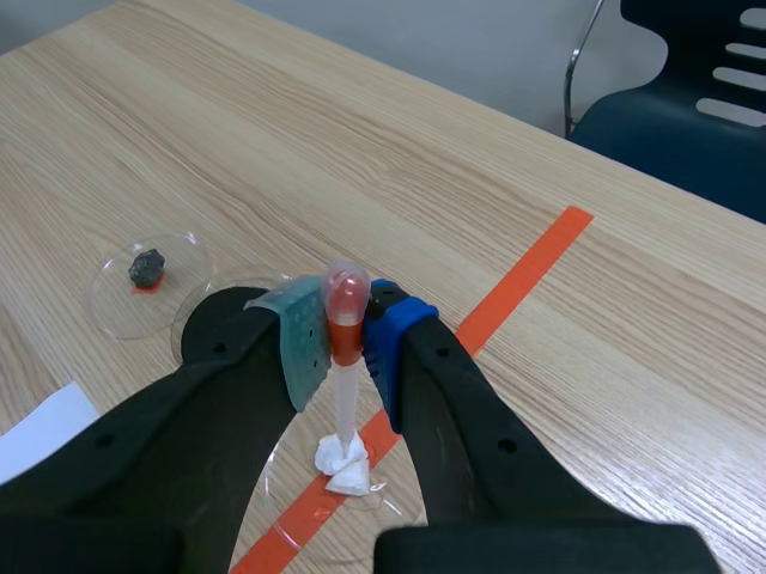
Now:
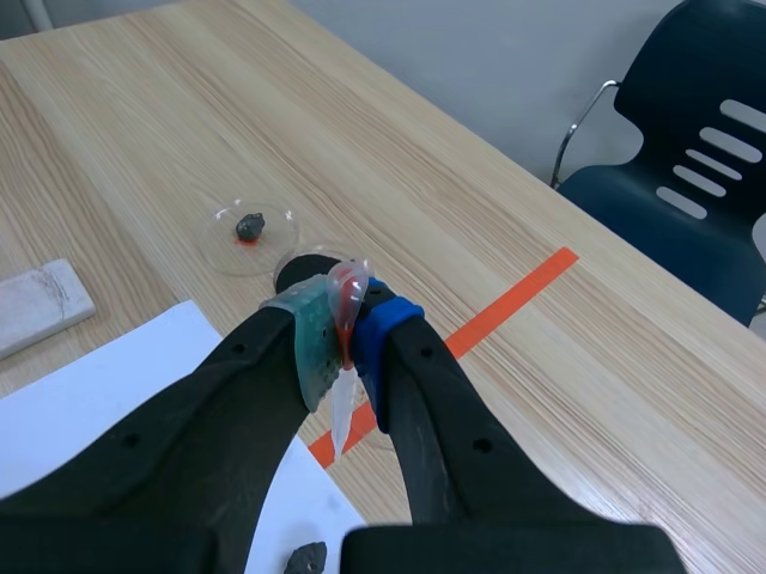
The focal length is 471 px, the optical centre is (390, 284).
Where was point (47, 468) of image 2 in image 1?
out of view
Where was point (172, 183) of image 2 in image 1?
[61, 231]
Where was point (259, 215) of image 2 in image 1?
[152, 253]
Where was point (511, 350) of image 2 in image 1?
[510, 373]
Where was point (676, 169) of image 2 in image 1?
[717, 72]
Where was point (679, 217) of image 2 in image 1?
[731, 130]
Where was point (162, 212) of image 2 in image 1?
[46, 271]
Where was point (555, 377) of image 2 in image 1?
[580, 402]
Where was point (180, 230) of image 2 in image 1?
[66, 290]
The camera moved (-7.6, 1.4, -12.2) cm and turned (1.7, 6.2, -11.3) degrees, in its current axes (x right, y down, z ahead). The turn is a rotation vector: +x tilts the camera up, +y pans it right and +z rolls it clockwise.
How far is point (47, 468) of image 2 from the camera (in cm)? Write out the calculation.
Match in image 1: out of view, so can't triangulate
Depth by eye ≈ 31.1 cm
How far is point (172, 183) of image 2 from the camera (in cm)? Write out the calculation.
Match in image 1: (61, 231)
Lens distortion: small
With the camera's turn undone = (61, 231) rotated by (-1.7, -6.2, 11.3) degrees = (-2, 167)
Shift in x = -2 − 172 = -174 px
Pixels from centre = -2 − 390 = -392 px
Depth = (focal length × move right − pixels from centre × move ahead) ÷ shift = (471 × (-7.6) − (-392) × (-12.2)) ÷ (-174) = (-3579.6 − 4782.4) ÷ (-174) = -8362 ÷ (-174) = 48.1 cm
